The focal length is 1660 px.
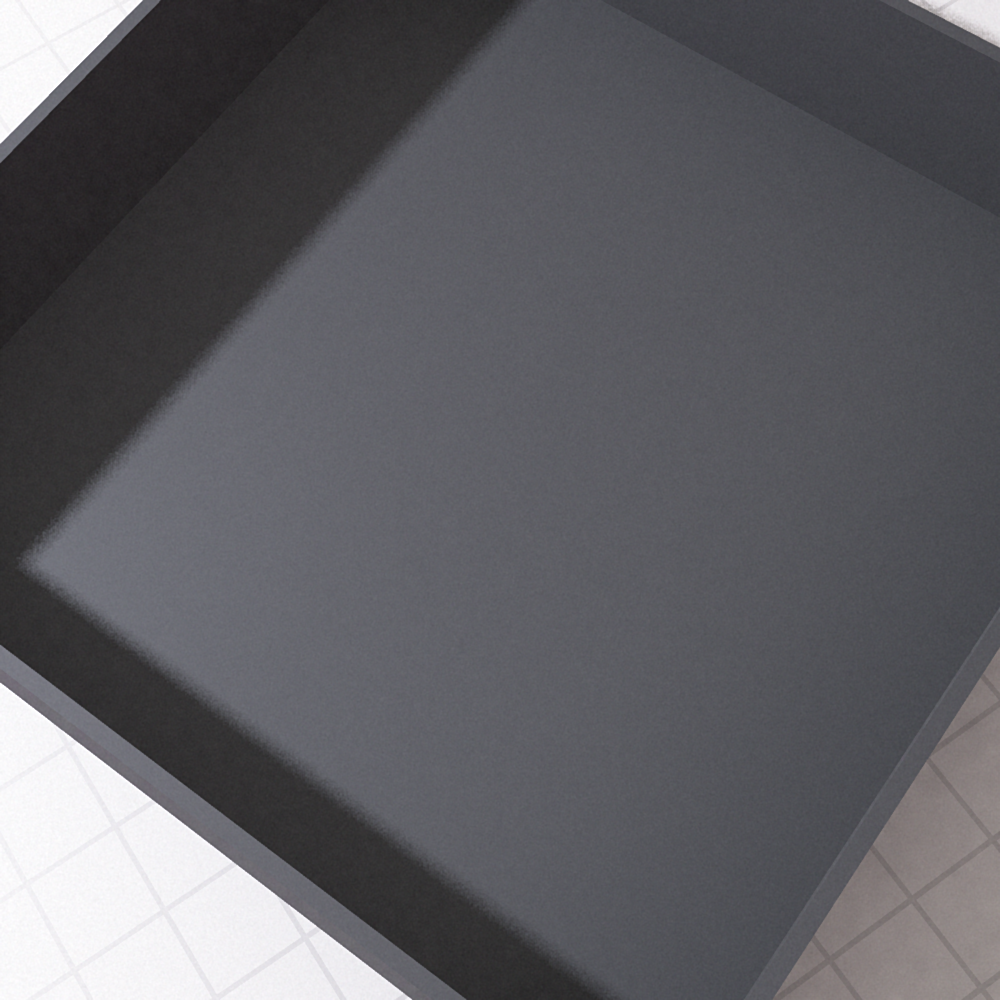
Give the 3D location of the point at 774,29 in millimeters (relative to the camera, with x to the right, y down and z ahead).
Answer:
(60, -104, 366)

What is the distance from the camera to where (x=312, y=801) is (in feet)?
1.06

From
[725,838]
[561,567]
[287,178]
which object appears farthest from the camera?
[287,178]

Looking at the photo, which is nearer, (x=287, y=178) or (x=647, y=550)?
(x=647, y=550)

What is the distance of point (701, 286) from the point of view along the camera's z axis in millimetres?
365

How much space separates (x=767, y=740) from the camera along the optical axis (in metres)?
0.32

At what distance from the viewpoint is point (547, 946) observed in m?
0.31

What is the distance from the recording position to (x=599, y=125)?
0.38 meters

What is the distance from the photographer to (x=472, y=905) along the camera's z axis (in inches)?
12.35

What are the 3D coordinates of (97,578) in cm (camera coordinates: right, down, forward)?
(-8.3, 1.6, 34.4)

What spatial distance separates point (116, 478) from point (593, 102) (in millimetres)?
139

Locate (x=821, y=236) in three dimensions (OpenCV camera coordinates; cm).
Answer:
(7.1, -5.8, 36.9)

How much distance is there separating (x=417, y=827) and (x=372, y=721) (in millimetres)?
23

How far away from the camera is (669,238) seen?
370 millimetres

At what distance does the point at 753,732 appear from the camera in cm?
32.5

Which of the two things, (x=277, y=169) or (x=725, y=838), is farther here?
(x=277, y=169)

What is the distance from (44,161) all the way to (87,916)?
152 millimetres

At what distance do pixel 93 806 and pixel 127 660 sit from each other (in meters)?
0.03

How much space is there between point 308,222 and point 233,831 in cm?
15.5

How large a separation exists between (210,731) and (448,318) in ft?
0.34

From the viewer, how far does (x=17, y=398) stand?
361 millimetres

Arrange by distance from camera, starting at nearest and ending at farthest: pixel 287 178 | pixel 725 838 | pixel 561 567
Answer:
pixel 725 838 < pixel 561 567 < pixel 287 178
